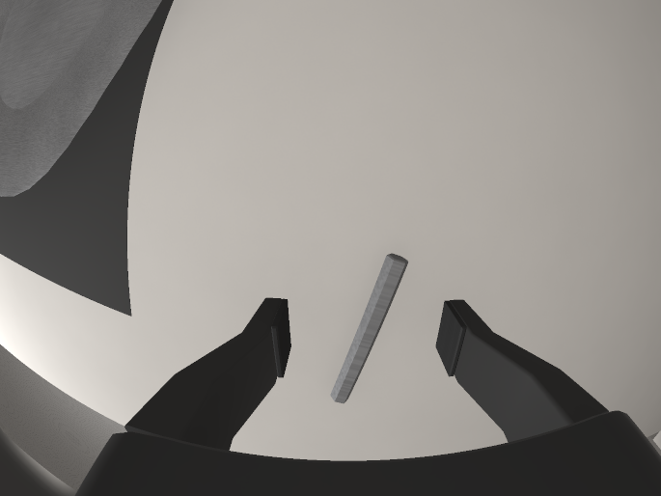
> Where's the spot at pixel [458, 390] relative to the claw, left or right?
Right
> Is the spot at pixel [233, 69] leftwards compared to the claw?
Yes
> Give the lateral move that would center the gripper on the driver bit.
0.2 centimeters to the right
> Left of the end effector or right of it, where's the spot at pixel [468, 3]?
Right
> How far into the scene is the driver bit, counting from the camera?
Around 11.7 centimeters
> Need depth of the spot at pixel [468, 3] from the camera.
Around 8.1 centimeters
